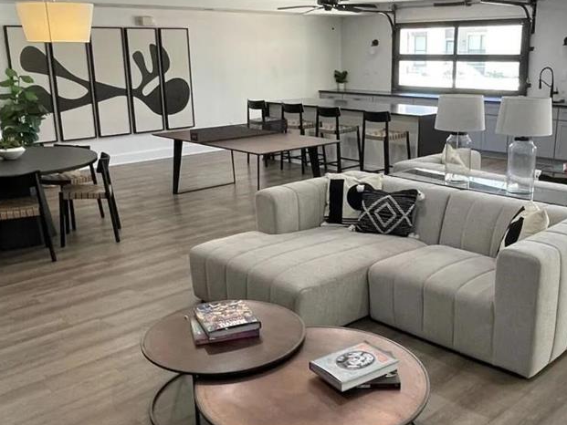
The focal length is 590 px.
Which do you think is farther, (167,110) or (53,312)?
(167,110)

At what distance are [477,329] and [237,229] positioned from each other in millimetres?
2966

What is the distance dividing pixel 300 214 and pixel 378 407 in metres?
2.16

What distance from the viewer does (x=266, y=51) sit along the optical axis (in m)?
10.2

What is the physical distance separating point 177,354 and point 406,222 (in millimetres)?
1981

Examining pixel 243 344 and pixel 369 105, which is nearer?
pixel 243 344

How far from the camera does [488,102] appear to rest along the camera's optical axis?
8544mm

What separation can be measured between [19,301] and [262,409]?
2.63 m

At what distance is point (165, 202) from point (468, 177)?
360 centimetres

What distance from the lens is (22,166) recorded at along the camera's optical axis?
193 inches

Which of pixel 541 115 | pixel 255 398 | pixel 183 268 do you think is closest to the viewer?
pixel 255 398

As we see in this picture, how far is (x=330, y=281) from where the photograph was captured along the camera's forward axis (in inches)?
127

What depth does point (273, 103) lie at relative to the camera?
8.55 metres

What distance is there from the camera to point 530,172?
3.89 metres

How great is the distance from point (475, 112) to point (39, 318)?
3176mm

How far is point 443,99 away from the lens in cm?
414

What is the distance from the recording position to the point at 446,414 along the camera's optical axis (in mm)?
2568

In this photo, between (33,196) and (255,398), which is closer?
(255,398)

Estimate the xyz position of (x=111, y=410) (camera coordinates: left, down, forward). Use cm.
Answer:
(77, 90, 274)

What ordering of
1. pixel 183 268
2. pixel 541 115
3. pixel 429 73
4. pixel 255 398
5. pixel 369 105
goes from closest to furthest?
pixel 255 398
pixel 541 115
pixel 183 268
pixel 369 105
pixel 429 73

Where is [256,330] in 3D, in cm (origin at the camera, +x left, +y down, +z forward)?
(11, 49, 248)

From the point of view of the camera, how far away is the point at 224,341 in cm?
245

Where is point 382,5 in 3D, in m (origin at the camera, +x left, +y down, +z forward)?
(-1.75, -3.66, 10.27)
